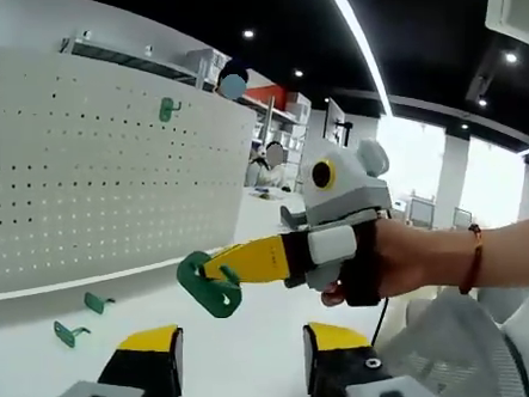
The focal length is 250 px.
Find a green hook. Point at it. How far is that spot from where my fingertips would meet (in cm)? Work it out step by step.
Where the fingertips would meet: at (233, 306), depth: about 12.4 cm
Green hook: at (208, 286), depth: about 14.1 cm
Ahead = object depth - fingertip depth = 14.1 - 12.4 = 1.7 cm
Right of the fingertips: about -1.5 cm
Down from the fingertips: about -0.6 cm
Total distance = sqrt(ahead^2 + right^2 + down^2) = sqrt(1.7^2 + (-1.5)^2 + (-0.6)^2) = 2.3 cm
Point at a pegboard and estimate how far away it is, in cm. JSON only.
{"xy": [66, 185], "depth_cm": 31.7}
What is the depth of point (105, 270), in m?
0.409
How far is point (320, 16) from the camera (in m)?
2.384
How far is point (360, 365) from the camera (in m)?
0.069
